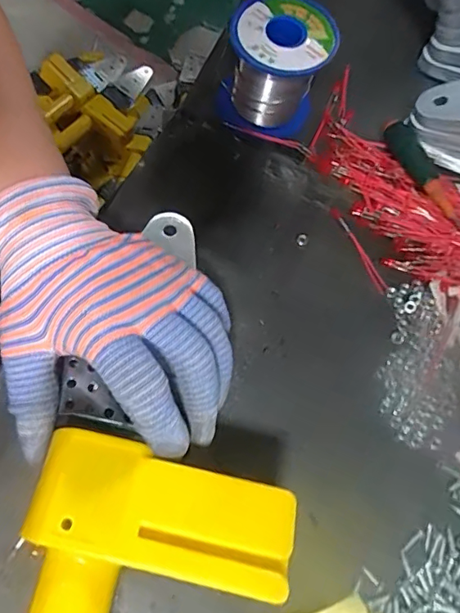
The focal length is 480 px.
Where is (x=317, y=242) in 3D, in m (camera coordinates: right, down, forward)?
(0.055, -0.042, 0.316)

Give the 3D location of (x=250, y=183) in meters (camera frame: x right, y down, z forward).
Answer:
(0.013, -0.083, 0.323)

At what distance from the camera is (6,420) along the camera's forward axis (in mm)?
255

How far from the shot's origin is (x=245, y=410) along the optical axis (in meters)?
0.276

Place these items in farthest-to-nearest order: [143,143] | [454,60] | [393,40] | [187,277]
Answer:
1. [143,143]
2. [393,40]
3. [454,60]
4. [187,277]

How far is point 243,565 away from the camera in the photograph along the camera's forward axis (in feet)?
0.656

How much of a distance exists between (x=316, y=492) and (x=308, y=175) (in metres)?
0.200

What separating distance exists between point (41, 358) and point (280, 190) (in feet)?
0.627

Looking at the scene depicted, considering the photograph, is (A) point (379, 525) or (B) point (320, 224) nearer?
(A) point (379, 525)

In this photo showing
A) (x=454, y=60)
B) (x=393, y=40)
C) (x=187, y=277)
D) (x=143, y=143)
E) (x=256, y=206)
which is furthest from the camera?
(x=143, y=143)

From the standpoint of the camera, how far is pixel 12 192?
23.4 centimetres

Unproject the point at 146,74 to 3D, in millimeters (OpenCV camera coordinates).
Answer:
(-195, -538, 1078)

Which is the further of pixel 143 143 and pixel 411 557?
pixel 143 143

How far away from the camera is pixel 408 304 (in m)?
0.308

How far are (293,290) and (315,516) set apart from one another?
0.126 metres

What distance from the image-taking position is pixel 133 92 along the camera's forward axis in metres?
1.078

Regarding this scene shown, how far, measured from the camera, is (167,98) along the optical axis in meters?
1.321

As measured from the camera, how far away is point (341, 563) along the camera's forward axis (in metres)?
0.256

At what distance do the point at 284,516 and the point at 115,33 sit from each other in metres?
1.573

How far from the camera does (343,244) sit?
0.318 meters

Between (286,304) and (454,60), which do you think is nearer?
(286,304)

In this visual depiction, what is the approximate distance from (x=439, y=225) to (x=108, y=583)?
277mm

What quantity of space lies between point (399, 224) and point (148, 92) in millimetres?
1144
